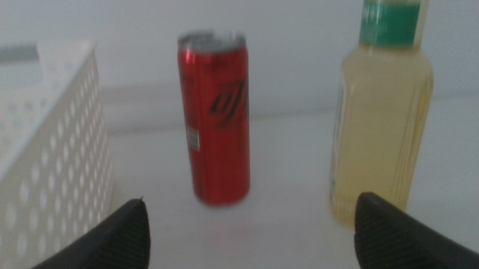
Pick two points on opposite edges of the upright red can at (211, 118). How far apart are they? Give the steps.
True span ≈ 5.4 cm
Edges: (185, 119), (249, 118)
Span in pixels = √((249 - 185)² + (119 - 118)²) = 64 px
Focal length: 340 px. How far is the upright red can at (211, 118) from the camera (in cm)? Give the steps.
Distance = focal length × true span / span in pixels = 340 × 5.4 / 64 = 28.7 cm
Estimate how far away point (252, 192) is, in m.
0.338
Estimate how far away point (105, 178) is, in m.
0.311
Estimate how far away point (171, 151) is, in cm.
40.8
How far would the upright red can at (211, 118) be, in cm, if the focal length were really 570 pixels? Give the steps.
Distance = focal length × true span / span in pixels = 570 × 5.4 / 64 = 48.1 cm
